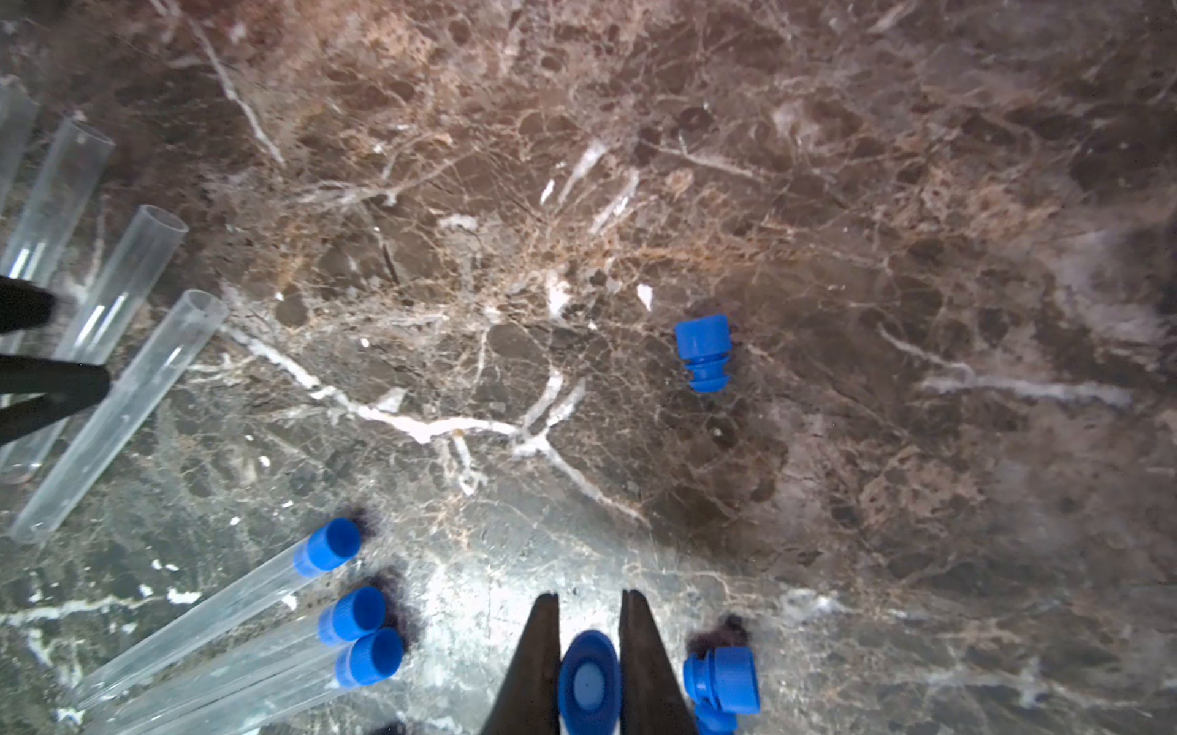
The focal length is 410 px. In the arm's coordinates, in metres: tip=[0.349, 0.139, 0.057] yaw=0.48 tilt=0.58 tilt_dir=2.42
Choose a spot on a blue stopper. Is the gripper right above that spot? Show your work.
Blue stopper: at (590, 681)
Spot straight below the gripper: (585, 612)
Offset right in the image ≈ 0.006 m
Offset up in the image ≈ -0.002 m
Image right, in the arm's axes = (cos(yaw), sin(yaw)) = (cos(0.48), sin(0.48)) = (0.887, 0.462)
Image up, in the arm's axes = (-sin(yaw), cos(yaw)) = (-0.462, 0.887)
Move = offset right × image right + offset up × image up = 0.006 × (0.887, 0.462) + (-0.002) × (-0.462, 0.887) = (0.006, 0.001) m
New position = tip + move = (0.349, 0.139) + (0.006, 0.001) = (0.355, 0.140) m
Distance to move = √(0.006² + 0.001²) = 0.006 m
Lined up (within 0.02 m)? 0.006 < 0.02, so yes
